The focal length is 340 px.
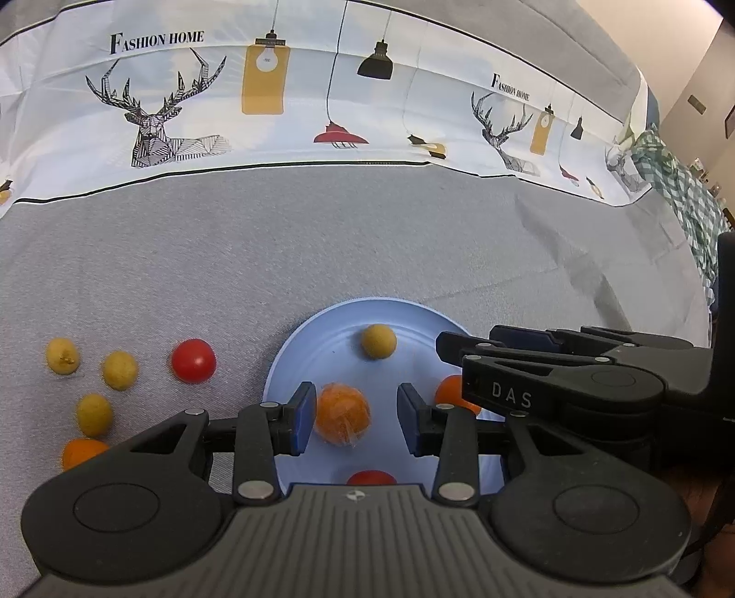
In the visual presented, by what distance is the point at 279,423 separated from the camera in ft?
0.327

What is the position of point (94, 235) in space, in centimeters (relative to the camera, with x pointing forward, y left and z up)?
(23.8, 24.1, 6.7)

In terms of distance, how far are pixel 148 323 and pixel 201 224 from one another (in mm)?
109

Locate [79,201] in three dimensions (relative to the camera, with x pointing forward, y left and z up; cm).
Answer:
(24.8, 28.5, 10.9)

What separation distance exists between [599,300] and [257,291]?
460mm

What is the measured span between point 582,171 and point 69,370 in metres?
1.084

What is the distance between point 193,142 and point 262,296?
0.781 feet

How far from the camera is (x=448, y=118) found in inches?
20.90

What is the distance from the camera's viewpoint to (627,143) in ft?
2.567

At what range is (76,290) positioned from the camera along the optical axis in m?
0.209

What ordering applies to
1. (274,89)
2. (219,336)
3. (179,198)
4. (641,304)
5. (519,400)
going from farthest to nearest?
(641,304) → (274,89) → (179,198) → (219,336) → (519,400)

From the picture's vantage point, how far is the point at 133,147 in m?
0.312

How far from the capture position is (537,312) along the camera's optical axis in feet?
1.190

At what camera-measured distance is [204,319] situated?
239 millimetres

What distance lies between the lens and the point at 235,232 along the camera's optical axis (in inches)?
11.45

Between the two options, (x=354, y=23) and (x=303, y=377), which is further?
(x=354, y=23)

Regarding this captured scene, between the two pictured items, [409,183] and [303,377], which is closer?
[303,377]

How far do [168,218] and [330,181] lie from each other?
0.594 ft

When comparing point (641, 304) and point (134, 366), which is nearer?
point (134, 366)

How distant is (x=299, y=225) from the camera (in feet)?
1.047

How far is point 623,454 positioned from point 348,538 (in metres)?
0.091

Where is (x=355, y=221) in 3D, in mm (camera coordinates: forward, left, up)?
(345, 3, 90)

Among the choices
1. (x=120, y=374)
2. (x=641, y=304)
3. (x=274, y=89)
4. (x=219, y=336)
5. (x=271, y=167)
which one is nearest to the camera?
(x=120, y=374)
